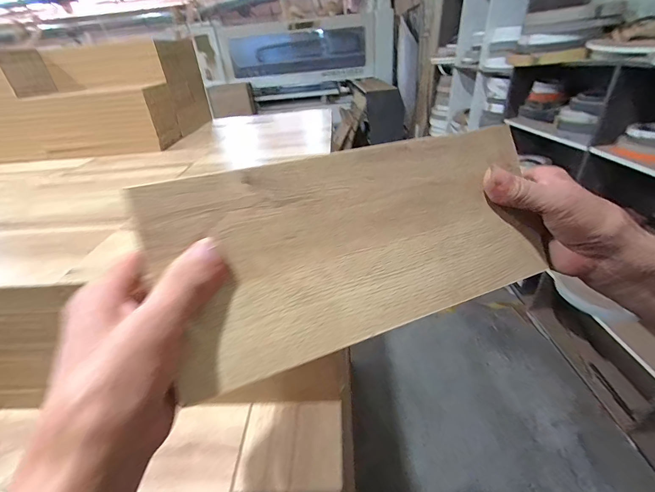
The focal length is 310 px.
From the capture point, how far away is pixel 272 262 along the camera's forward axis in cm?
20.0

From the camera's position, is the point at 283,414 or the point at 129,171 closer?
the point at 283,414

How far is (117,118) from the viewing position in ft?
3.45

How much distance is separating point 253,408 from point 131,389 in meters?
0.36

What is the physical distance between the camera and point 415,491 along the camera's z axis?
1355 mm

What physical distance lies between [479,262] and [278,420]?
356mm

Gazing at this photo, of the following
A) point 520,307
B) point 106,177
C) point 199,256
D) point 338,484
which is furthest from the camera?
point 520,307

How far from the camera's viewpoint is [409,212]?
232 mm

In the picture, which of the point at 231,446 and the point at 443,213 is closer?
the point at 443,213

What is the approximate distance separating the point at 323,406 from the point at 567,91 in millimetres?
2689

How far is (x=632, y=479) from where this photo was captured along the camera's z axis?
1.38m

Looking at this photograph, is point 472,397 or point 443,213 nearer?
point 443,213

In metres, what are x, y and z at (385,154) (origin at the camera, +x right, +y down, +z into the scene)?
(0.043, -0.068, 0.229)

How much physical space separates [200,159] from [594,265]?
2.402ft

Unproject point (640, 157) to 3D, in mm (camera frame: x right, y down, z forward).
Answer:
(1443, -409, 1427)

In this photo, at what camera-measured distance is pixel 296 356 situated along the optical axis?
7.78 inches

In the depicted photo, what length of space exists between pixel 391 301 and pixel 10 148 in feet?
4.16

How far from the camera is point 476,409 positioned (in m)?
1.65

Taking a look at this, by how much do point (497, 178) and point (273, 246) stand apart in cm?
18.1

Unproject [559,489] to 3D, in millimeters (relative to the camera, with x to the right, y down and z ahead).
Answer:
(1009, 1055, 1344)

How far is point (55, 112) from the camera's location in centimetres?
97.2

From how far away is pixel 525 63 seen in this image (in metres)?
2.22

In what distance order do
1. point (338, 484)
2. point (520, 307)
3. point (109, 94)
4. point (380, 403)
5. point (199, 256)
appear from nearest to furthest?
point (199, 256), point (338, 484), point (109, 94), point (380, 403), point (520, 307)
